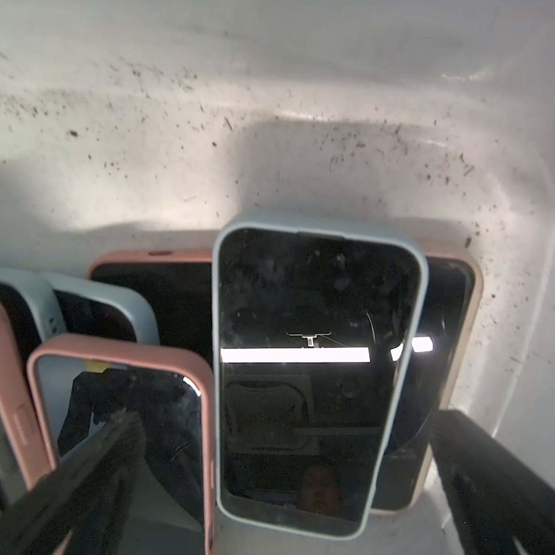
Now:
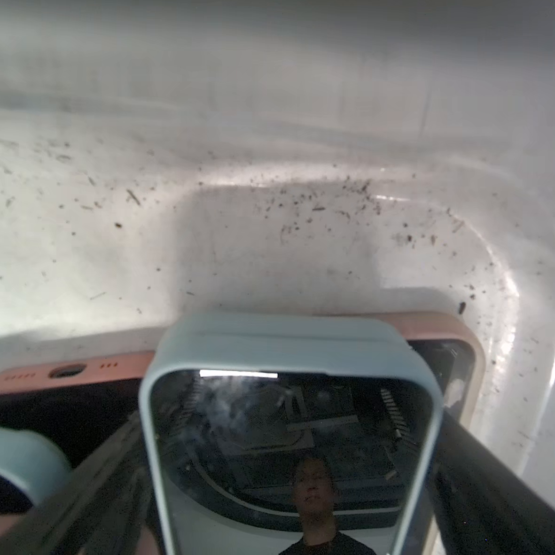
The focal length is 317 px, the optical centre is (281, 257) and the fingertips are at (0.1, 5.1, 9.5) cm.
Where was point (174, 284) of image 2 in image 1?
[246, 195]
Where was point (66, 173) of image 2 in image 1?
[186, 101]
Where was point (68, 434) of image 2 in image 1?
[156, 303]
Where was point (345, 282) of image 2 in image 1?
[375, 208]
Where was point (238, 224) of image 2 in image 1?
[299, 152]
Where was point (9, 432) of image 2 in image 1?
[120, 287]
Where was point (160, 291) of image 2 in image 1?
[235, 200]
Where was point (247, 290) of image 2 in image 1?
[299, 206]
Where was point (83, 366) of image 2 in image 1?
[172, 252]
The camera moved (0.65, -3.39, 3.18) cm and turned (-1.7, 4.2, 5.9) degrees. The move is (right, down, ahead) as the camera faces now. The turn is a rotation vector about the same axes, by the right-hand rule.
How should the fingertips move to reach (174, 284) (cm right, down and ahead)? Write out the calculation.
Same point in image 1: (246, 195)
Lens distortion: small, but non-square pixels can throw off triangulation
Depth ~ 9.9 cm
Right of the camera = (x - centre x) * depth / focal length = (174 - 281) * 9.9 / 317 = -3.3 cm
Down from the camera = (y - centre y) * depth / focal length = (284 - 257) * 9.9 / 317 = 0.8 cm
From the fingertips = (right, down, depth) - fingertips = (-3.3, 0.8, 9.9) - (0.1, 5.1, 9.5) = (-3.4, -4.3, 0.4) cm
Between the fingers? no
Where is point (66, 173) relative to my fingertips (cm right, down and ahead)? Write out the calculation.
Same point in image 1: (186, 101)
Lens distortion: small, but non-square pixels can throw off triangulation
Depth ~ 8.4 cm
Right of the camera = (x - centre x) * depth / focal length = (66 - 281) * 8.4 / 317 = -5.7 cm
Down from the camera = (y - centre y) * depth / focal length = (173 - 257) * 8.4 / 317 = -2.2 cm
From the fingertips = (right, down, depth) - fingertips = (-5.7, -2.2, 8.4) - (0.1, 5.1, 9.5) = (-5.8, -7.3, -1.1) cm
Between the fingers? no
